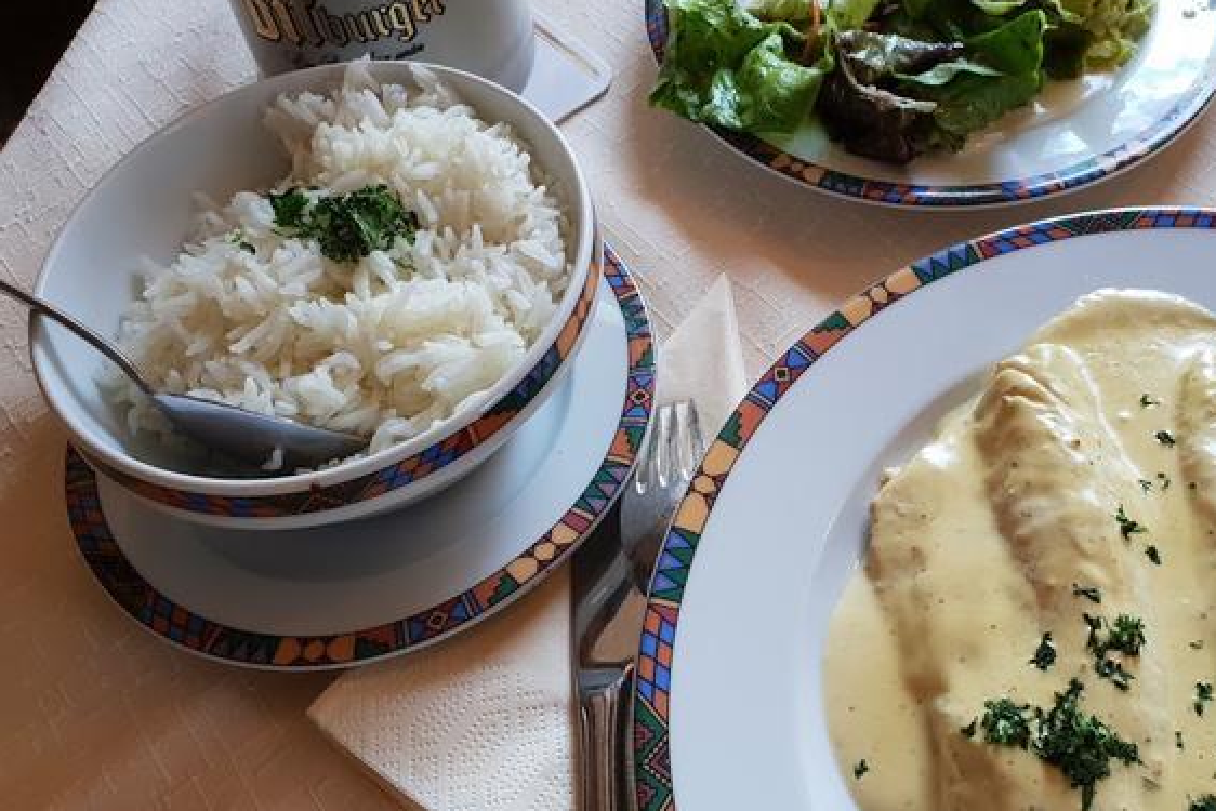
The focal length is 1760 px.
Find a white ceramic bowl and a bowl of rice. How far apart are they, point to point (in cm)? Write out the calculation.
White ceramic bowl: at (161, 232), depth ≈ 47.1 cm
Bowl of rice: at (325, 286), depth ≈ 45.1 cm
Difference in the image plane ≈ 5.2 cm
Depth difference = 47.1 − 45.1 = 2.0 cm
Distance = √(difference in the image plane² + depth difference²) = √(5.2² + 2.0²) = 5.6 cm
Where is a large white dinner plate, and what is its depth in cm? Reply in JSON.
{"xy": [1020, 139], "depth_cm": 54.0}
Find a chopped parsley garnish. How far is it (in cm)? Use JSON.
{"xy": [1056, 738], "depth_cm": 40.2}
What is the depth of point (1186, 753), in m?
0.412
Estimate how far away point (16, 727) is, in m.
0.431
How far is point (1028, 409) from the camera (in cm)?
45.0
